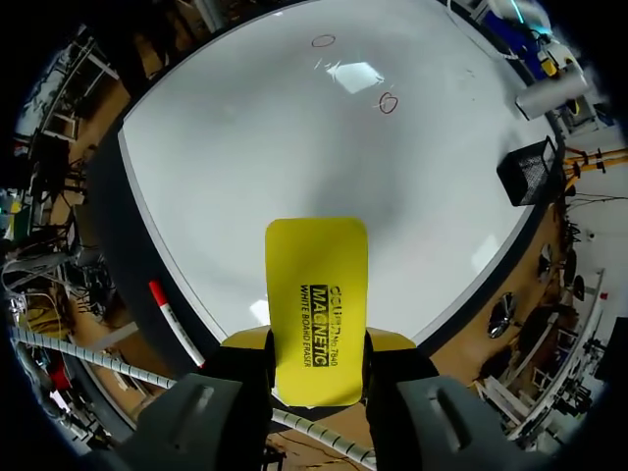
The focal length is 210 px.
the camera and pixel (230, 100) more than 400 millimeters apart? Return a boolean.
False
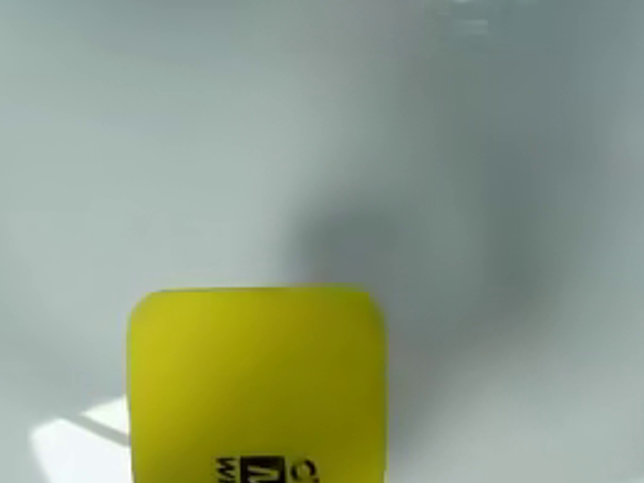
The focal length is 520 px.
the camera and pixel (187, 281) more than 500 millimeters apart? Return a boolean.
False
